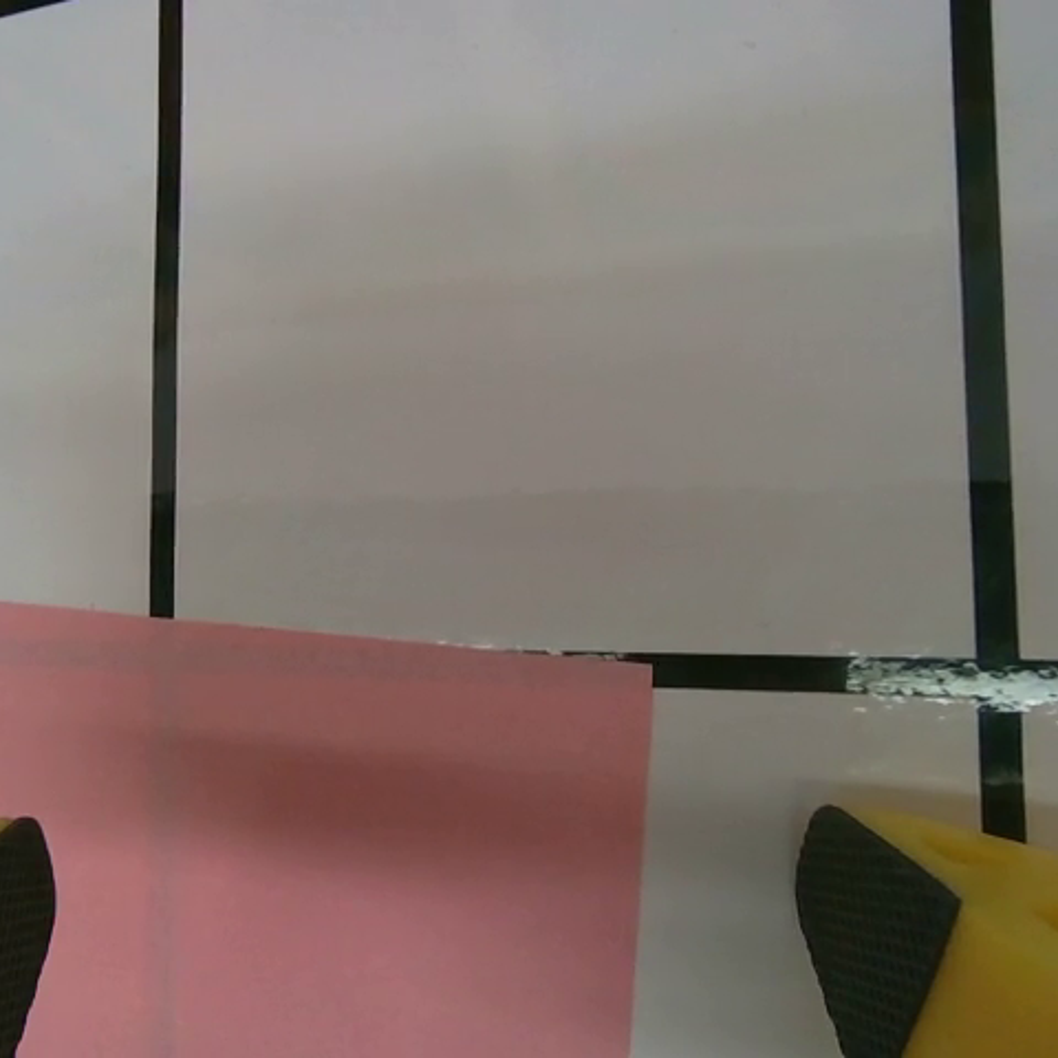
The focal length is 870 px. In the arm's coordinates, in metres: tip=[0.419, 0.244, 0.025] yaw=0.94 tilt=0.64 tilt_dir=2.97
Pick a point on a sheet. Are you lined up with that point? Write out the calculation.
Sheet: pixel (362, 794)
Spot straight below the gripper: (459, 830)
Offset right in the picture ≈ -0.012 m
Offset up in the picture ≈ 0.003 m
Picture right, in the arm's axes = (cos(yaw), sin(yaw)) = (cos(0.94), sin(0.94)) = (0.590, 0.808)
Picture up, in the arm's axes = (-sin(yaw), cos(yaw)) = (-0.808, 0.590)
Move = offset right * picture right + offset up * picture up = -0.012 * (0.590, 0.808) + 0.003 * (-0.808, 0.590) = (-0.010, -0.008) m
New position = tip + move = (0.419, 0.244) + (-0.010, -0.008) = (0.409, 0.236) m
Length of the move = sqrt((-0.010)^2 + (-0.008)^2) = 0.013 m
Lined up (within 0.02 m)? 0.013 < 0.02, so yes
